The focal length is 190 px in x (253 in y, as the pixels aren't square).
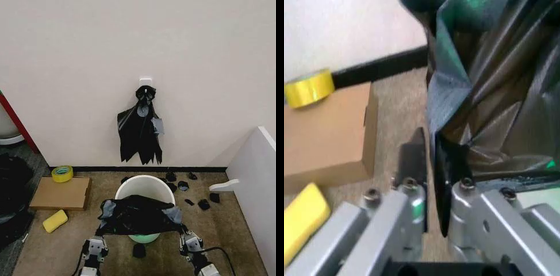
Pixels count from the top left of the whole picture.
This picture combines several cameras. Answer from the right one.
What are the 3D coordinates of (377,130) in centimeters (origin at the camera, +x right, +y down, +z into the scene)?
(-11.1, -1.5, 46.8)

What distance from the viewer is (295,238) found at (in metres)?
0.325

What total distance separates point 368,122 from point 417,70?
21.5 centimetres

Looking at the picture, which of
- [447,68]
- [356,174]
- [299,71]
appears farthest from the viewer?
[299,71]

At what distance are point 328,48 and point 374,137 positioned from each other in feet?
0.781

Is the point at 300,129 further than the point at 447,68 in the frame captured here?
Yes

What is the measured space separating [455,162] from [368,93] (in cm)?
38.8

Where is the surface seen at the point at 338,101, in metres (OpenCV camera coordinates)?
(-0.206, -0.068, 0.452)

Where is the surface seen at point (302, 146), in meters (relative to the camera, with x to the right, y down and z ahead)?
(-0.265, 0.015, 0.396)

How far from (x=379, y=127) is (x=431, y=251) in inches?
10.24

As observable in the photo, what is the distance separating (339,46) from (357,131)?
0.737ft

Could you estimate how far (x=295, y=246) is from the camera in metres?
0.324

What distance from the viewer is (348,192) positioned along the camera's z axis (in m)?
0.388

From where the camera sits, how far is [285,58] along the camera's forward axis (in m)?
0.497

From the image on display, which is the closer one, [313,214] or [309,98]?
[313,214]

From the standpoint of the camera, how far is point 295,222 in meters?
0.337

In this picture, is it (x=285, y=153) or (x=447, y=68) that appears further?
(x=285, y=153)

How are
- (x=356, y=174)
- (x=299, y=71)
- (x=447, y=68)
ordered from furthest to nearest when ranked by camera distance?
(x=299, y=71) → (x=356, y=174) → (x=447, y=68)

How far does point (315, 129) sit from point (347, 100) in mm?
90

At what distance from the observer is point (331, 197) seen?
1.268ft

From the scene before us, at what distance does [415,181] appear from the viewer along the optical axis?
3.72 inches

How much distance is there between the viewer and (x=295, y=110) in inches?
18.24

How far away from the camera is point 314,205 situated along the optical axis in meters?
0.351
